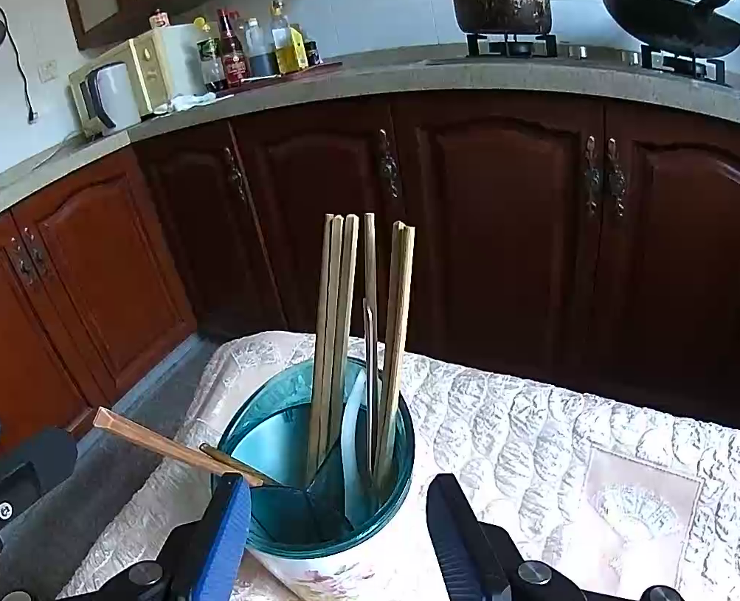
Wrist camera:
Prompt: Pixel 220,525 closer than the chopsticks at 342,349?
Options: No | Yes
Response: Yes

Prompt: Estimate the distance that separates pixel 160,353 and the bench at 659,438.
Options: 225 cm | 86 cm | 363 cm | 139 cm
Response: 139 cm

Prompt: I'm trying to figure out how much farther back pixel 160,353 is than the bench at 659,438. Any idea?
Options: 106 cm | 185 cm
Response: 106 cm

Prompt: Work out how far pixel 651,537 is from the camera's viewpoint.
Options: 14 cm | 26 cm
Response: 26 cm

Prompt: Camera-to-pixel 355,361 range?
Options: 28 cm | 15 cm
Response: 28 cm

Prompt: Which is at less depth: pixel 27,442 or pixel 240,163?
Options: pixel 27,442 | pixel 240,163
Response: pixel 27,442

